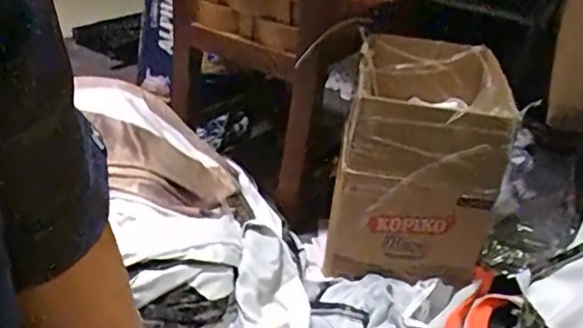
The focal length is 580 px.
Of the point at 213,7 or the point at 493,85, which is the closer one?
the point at 493,85

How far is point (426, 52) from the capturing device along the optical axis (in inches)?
47.95

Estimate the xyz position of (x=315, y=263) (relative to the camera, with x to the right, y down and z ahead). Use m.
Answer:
(0.045, 0.189, 1.092)

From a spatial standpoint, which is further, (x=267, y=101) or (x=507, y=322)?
(x=267, y=101)

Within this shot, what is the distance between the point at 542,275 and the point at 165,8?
1011 mm

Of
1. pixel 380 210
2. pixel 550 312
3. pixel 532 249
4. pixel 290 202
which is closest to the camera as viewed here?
pixel 550 312

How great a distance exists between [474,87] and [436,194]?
0.698 ft

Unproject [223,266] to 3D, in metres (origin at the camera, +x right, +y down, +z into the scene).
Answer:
(-0.102, 0.153, 0.862)

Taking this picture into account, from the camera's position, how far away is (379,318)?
0.953 metres

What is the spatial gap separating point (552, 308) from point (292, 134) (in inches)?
29.68

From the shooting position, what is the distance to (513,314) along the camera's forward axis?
951mm

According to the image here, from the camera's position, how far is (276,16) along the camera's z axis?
994mm

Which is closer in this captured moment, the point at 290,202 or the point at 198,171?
the point at 198,171

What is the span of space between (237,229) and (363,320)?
0.253 metres

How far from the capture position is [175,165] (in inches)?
39.38

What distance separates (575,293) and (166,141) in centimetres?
69.0

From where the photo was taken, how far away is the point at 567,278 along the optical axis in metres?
0.604

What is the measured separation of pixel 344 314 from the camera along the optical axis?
3.033 feet

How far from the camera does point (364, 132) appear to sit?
2.990ft

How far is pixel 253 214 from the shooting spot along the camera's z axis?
1.071 meters

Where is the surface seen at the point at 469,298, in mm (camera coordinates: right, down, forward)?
(310, 234, 1000)

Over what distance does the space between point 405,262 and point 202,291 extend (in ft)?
1.272

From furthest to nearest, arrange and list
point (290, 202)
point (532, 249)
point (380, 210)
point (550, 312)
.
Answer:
point (290, 202) → point (532, 249) → point (380, 210) → point (550, 312)
